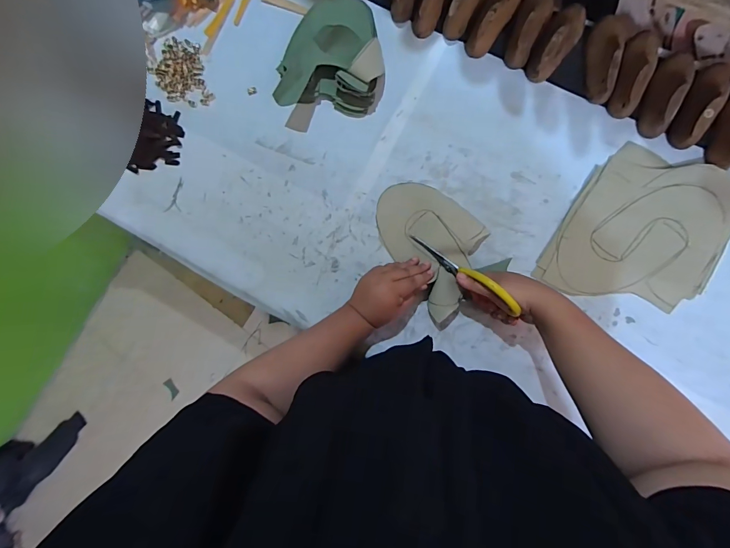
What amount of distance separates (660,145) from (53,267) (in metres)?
1.888

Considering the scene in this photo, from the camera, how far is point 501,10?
0.583 m

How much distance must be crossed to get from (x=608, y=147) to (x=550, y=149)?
0.295 ft

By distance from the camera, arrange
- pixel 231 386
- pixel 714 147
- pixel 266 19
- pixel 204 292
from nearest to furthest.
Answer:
1. pixel 231 386
2. pixel 714 147
3. pixel 266 19
4. pixel 204 292

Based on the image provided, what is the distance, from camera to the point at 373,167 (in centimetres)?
65.1

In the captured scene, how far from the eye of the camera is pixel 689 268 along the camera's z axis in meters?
0.562

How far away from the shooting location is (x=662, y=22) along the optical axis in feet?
2.379

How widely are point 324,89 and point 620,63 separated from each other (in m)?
0.480

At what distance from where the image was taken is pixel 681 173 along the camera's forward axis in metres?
0.569

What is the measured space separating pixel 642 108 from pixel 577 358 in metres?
0.435

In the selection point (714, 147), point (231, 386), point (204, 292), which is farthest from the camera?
point (204, 292)

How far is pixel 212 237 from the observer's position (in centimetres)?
67.8

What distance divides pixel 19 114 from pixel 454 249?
1.157m

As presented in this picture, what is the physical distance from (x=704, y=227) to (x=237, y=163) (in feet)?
2.555

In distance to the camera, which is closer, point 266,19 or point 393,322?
point 393,322

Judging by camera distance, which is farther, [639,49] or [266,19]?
[266,19]

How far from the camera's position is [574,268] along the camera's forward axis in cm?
58.5

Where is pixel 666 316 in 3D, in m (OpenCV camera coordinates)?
(0.464, 0.065, 0.564)

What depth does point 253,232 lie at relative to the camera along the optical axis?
67.1 cm

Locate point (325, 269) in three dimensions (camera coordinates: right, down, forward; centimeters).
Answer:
(-7.1, -0.8, 65.3)

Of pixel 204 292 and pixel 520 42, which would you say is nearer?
pixel 520 42

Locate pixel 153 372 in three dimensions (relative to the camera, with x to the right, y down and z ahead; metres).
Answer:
(-1.040, 0.481, 1.799)

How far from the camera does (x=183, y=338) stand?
183.5cm
